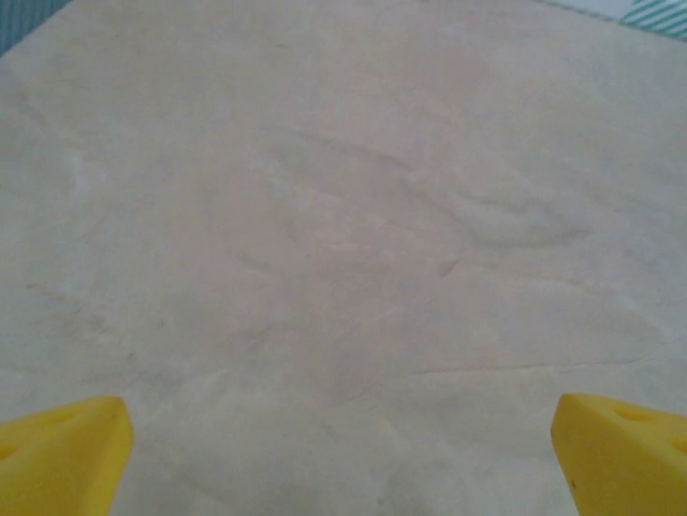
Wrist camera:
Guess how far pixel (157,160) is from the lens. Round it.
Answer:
Roughly 20 centimeters
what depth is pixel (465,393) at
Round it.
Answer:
Roughly 16 centimeters
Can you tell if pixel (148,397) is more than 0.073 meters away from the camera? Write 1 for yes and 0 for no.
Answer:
1
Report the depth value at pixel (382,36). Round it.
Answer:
Roughly 28 centimeters
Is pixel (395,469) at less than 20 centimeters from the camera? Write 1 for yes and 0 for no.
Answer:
1
